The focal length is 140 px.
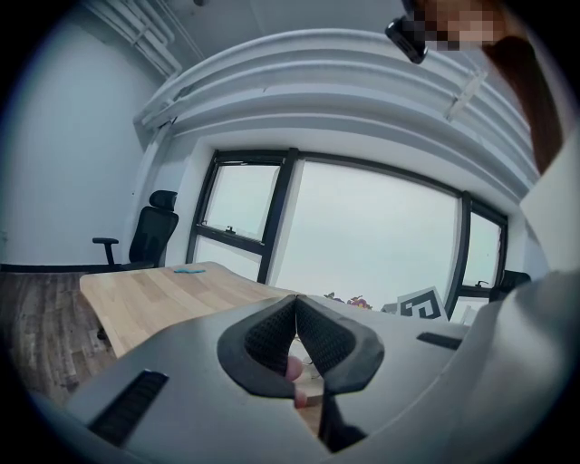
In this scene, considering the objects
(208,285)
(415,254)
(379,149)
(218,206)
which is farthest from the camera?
(218,206)

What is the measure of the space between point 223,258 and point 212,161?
104.8 centimetres

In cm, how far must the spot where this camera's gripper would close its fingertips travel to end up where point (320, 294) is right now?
103.5

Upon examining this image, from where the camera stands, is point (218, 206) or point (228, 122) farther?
point (218, 206)

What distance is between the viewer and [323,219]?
1.061m

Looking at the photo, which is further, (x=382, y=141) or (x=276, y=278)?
(x=276, y=278)

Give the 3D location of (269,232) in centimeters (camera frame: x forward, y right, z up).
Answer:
(104.7, -17.6, -1.1)

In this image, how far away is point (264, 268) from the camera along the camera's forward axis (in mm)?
1032

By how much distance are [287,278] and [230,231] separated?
0.683 meters

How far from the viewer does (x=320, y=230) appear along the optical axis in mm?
1063

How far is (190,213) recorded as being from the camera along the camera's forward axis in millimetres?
1215

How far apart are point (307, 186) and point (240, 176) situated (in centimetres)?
67.4

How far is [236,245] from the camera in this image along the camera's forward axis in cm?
116.1

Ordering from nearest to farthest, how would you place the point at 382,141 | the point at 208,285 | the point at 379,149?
1. the point at 208,285
2. the point at 382,141
3. the point at 379,149

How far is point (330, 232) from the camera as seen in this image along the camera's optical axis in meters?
1.043

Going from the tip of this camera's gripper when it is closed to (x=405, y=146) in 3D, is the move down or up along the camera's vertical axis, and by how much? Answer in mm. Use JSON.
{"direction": "up", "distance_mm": 595}

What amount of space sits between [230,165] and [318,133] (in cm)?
93.2

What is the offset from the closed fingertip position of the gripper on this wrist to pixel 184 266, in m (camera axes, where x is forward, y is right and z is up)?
(0.527, -0.611, -0.147)

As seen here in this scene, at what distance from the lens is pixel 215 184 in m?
1.324

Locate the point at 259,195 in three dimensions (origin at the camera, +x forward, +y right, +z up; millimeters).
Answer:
(1188, -294, 322)

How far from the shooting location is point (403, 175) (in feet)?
2.895

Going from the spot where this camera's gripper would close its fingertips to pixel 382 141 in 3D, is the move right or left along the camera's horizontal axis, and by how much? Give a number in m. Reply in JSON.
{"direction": "right", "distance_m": 0.571}

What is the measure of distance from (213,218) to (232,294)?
1.033 metres

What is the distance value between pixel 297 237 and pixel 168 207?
3.769 feet

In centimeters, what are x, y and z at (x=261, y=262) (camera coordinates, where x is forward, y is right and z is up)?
(104.2, -24.2, -24.6)

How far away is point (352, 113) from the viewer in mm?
735
